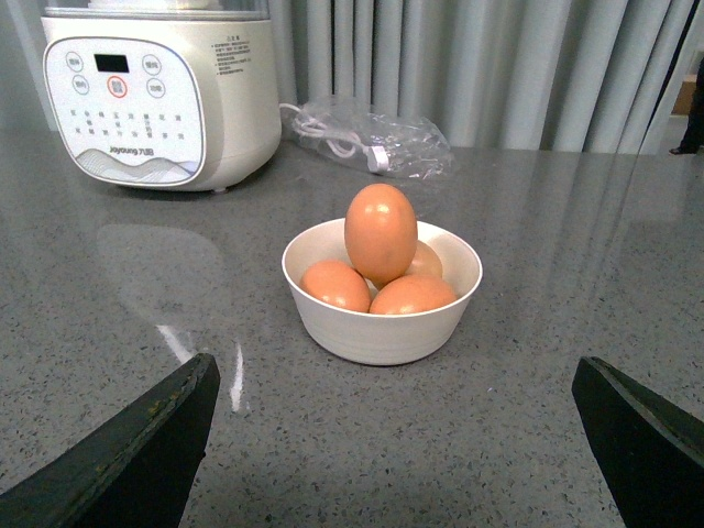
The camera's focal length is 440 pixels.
Prompt: If the gripper moves 20 centimeters in the direction it points, is it still short of the white bowl at pixel x=363, y=338, or not? True or false?
Response: False

Prompt: How close are the fingertips to the egg at pixel x=380, y=219, distance-wise? Use cm. Digits only.
Response: 14.8

Prompt: I need to line up with the white bowl at pixel x=363, y=338. How far sideways? Use cm. Digits only. Count right as positive.
Response: -0.3

